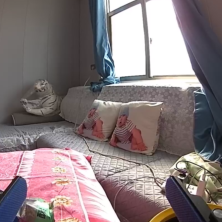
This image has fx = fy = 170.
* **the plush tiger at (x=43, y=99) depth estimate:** 2.27 meters
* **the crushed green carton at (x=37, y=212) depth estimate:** 0.25 meters
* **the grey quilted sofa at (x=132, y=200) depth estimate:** 0.59 meters
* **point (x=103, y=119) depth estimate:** 1.46 meters
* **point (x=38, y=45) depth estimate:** 2.39 meters
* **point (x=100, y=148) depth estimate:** 1.17 meters
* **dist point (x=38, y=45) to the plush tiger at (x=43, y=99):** 0.90 meters
